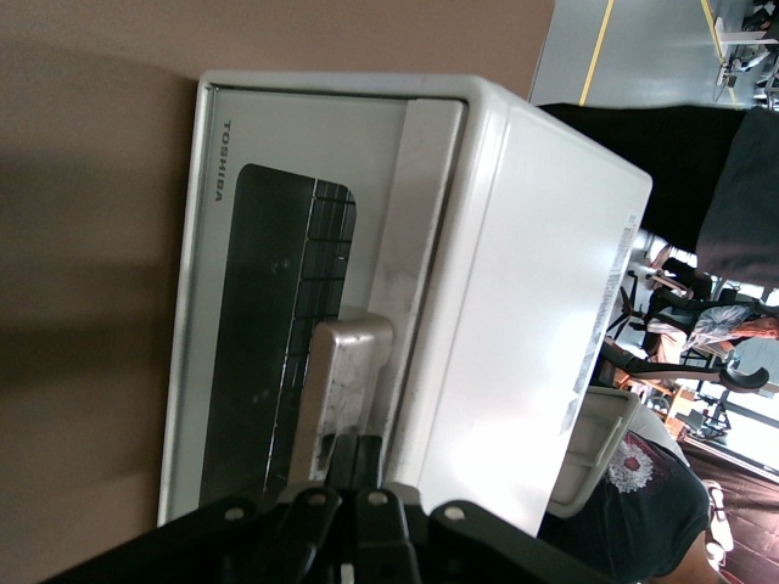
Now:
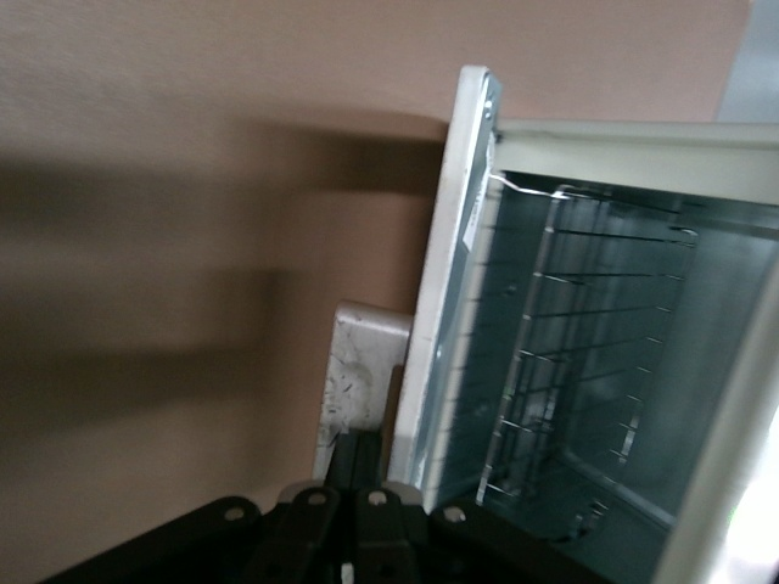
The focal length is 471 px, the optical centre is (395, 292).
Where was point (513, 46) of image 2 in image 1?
out of view
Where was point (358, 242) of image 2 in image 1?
[64, 204]
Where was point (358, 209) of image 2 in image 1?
[58, 165]
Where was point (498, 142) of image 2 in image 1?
[220, 96]
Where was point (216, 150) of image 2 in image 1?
out of view
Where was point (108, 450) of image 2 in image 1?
out of view
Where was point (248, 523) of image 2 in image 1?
on the gripper
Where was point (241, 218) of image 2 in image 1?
out of view
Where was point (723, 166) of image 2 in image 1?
[376, 117]
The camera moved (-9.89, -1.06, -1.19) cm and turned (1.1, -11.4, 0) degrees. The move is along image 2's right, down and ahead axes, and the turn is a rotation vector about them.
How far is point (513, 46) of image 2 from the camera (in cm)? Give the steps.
In image 1: out of view, so can't triangulate
Estimated depth ≈ 31.4 cm
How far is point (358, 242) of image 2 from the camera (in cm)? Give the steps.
In image 1: (64, 204)
Lens distortion: small
With the camera's turn undone = (64, 204) rotated by (-1.1, 11.4, 0) degrees = (189, 222)
Parallax in x = 189 - 358 = -169 px
Pixels from centre = 189 - 395 = -206 px
Depth = (focal length * move right - pixels from centre * move ahead) / parallax = (471 * (-9.89) - (-206) * (-1.19)) / (-169) = (-4658.19 - 245.14) / (-169) = -4903.33 / (-169) = 29.0 cm
